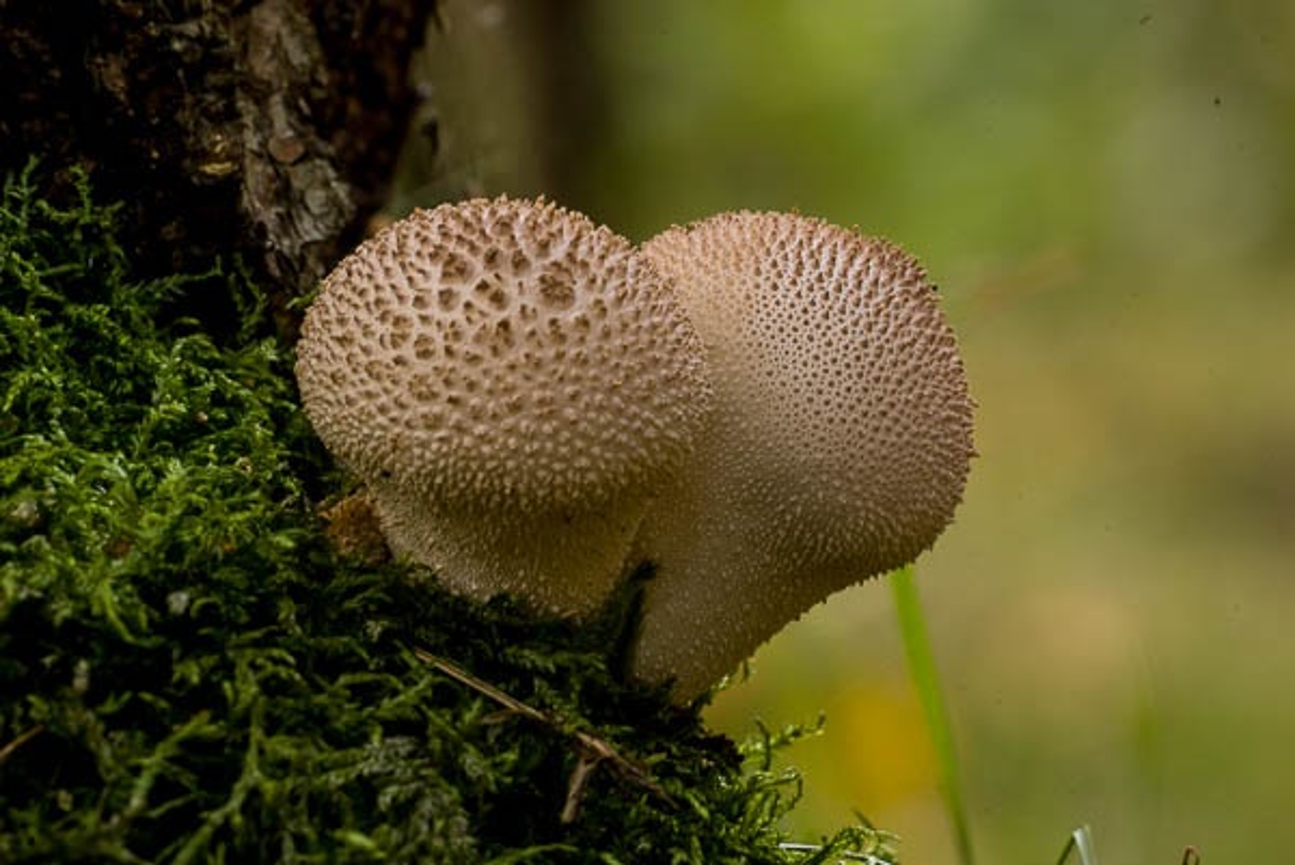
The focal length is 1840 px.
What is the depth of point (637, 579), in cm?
19.5
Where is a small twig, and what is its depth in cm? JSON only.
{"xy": [581, 740], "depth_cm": 17.1}
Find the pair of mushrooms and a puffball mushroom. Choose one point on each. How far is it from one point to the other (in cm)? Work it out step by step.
Pair of mushrooms: pixel (639, 413), depth ≈ 17.4 cm
Puffball mushroom: pixel (797, 434), depth ≈ 19.0 cm
Gap across the image ≈ 1.6 cm
Depth gap = 19.0 − 17.4 = 1.6 cm
Distance = √(gap across the image² + depth gap²) = √(1.6² + 1.6²) = 2.3 cm
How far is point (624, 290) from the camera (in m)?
0.176
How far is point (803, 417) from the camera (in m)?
0.190
